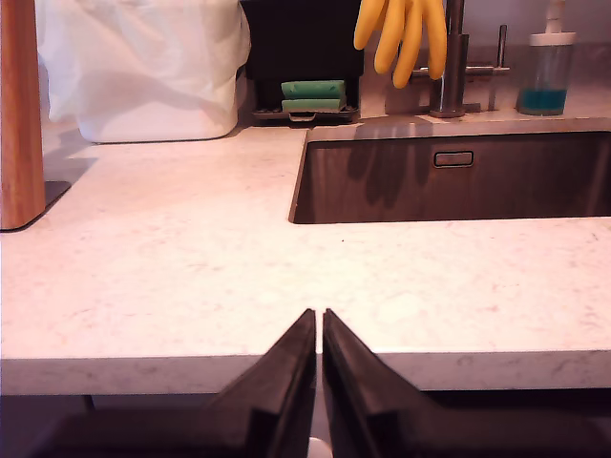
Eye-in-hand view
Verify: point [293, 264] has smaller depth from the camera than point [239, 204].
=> yes
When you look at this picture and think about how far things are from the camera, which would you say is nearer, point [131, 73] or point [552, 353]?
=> point [552, 353]
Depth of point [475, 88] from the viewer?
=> 715 millimeters
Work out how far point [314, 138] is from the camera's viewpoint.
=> 569 millimeters
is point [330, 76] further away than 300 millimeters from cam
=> yes
